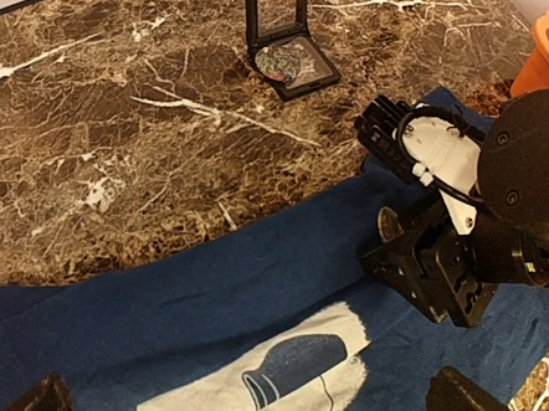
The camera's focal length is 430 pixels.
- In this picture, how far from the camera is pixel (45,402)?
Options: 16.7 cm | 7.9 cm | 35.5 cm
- 7.9 cm
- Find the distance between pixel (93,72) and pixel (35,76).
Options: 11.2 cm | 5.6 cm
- 5.6 cm
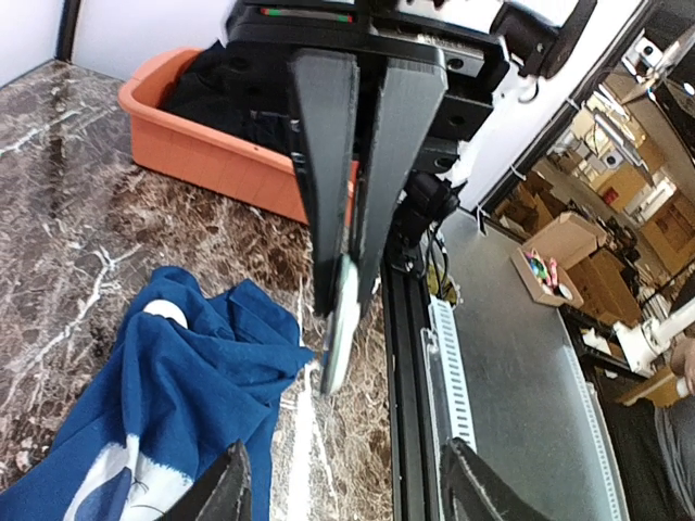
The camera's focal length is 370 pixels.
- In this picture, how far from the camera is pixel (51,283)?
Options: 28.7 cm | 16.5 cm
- 28.7 cm
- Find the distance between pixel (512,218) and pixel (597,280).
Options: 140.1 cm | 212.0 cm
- 140.1 cm
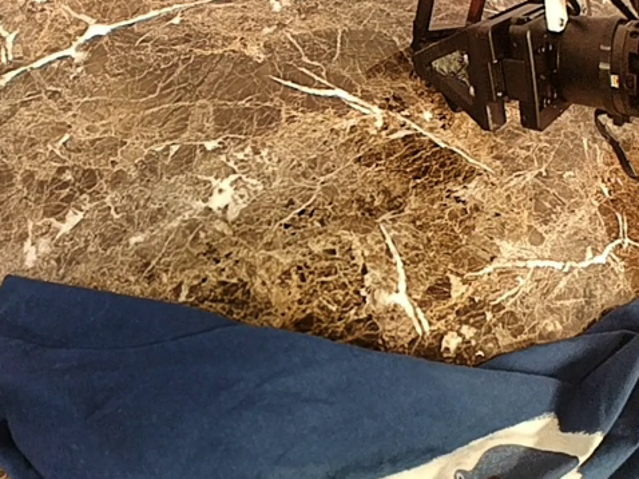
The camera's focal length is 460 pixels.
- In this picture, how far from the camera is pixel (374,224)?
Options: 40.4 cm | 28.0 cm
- 28.0 cm
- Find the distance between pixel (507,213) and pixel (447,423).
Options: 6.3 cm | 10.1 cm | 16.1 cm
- 16.1 cm
